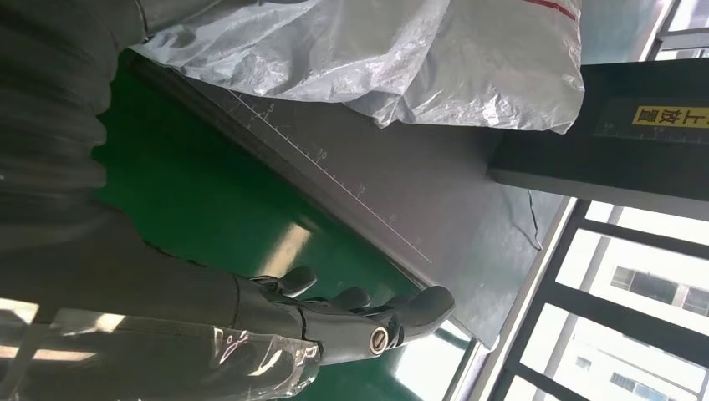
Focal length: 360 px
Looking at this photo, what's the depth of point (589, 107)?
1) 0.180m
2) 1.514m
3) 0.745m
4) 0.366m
4
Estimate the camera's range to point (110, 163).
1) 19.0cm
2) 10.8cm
1
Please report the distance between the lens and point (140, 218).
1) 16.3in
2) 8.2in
2
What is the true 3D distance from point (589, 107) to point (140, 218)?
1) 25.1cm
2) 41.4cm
2
